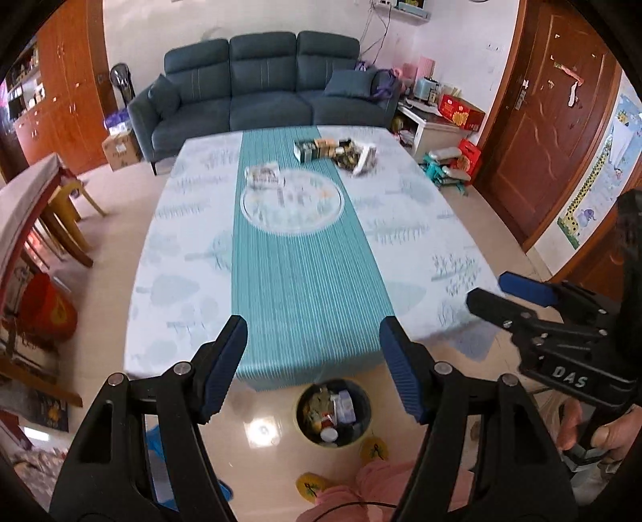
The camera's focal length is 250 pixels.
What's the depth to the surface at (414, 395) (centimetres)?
7.2
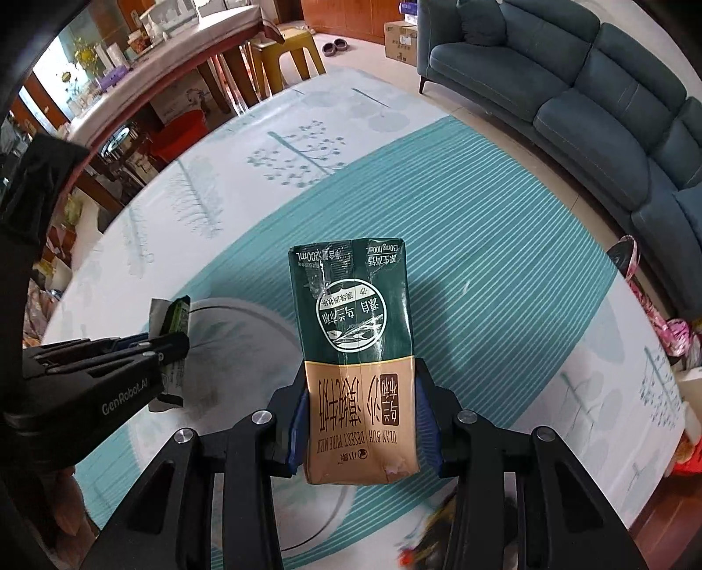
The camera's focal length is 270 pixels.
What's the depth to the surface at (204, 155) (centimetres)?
21.6
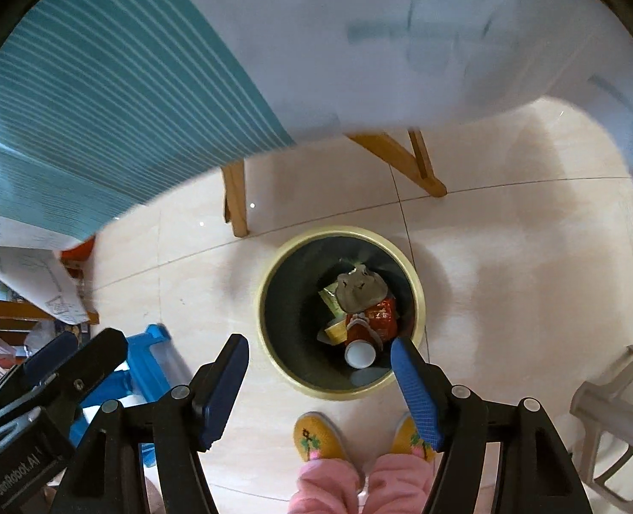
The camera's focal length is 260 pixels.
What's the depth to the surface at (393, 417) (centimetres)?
49.6
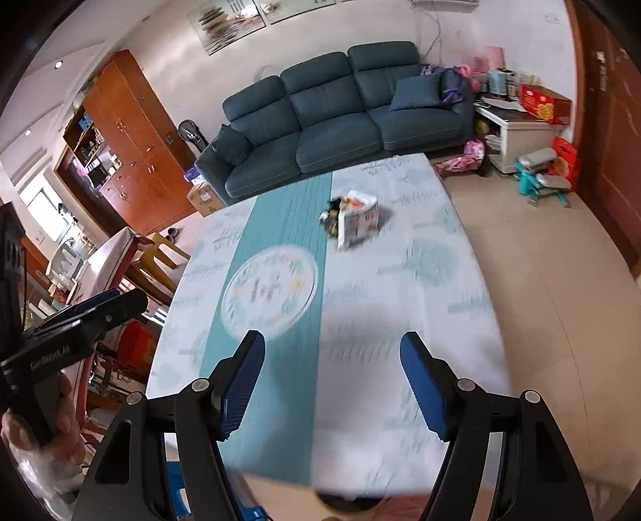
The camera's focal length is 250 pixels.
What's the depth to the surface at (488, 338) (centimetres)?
26.2
